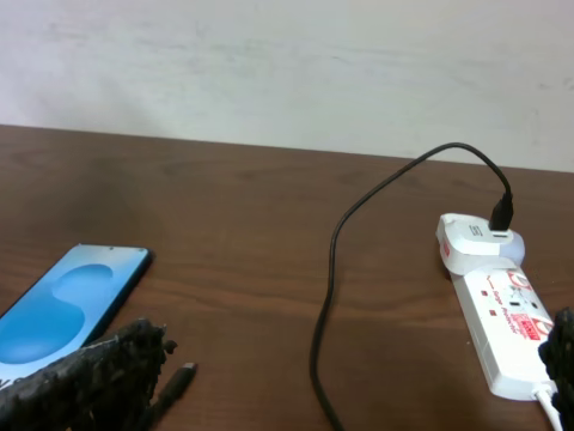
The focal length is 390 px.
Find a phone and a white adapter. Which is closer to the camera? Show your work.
Phone: pixel (57, 317), depth ≈ 28.4 cm
White adapter: pixel (481, 252), depth ≈ 34.3 cm
Depths: 28.4 < 34.3
Answer: phone
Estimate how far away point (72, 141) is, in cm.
57.1
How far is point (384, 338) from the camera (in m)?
0.304
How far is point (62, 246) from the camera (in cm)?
36.9
